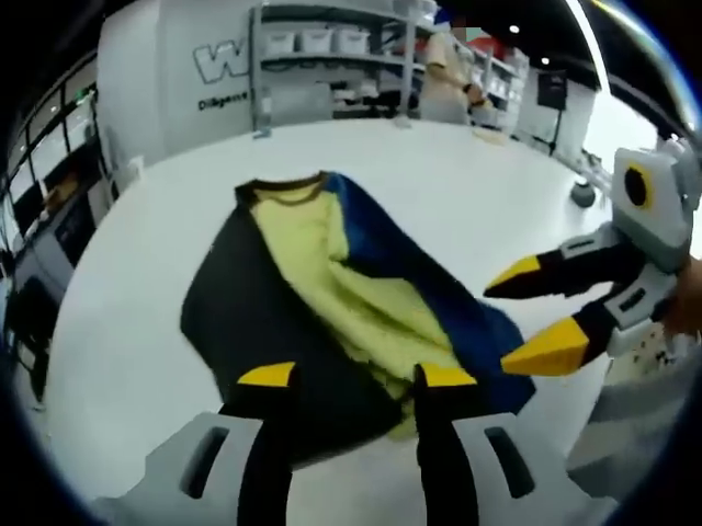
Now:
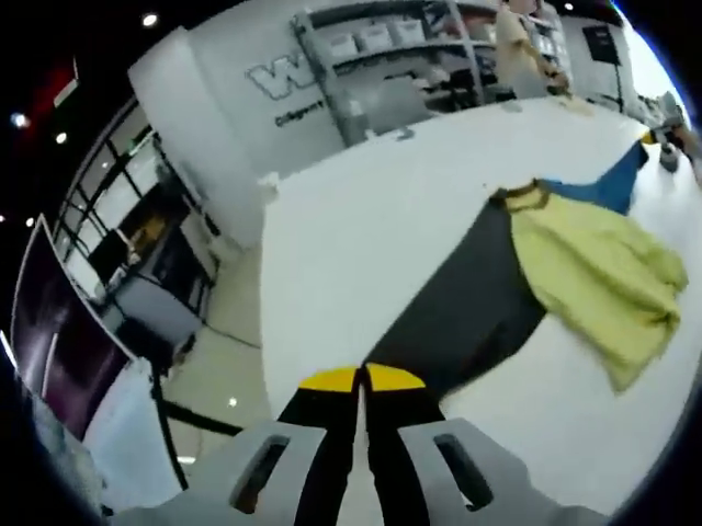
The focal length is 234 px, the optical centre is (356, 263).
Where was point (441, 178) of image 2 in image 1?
[240, 173]
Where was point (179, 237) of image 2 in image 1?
[85, 201]
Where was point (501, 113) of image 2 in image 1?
[388, 127]
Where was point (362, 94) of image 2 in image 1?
[280, 94]
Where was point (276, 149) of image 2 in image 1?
[191, 132]
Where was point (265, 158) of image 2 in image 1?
[179, 139]
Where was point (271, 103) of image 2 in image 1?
[201, 86]
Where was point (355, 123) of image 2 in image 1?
[262, 120]
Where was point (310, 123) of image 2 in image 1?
[229, 113]
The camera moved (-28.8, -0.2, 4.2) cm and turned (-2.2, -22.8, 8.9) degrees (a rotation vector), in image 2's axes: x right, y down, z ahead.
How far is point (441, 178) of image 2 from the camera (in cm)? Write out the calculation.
In image 1: (240, 173)
Lens distortion: too large to triangulate
Estimated depth ≈ 47.8 cm
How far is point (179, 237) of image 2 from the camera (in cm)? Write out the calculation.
In image 1: (85, 201)
Lens distortion: too large to triangulate
Estimated depth ≈ 159.4 cm
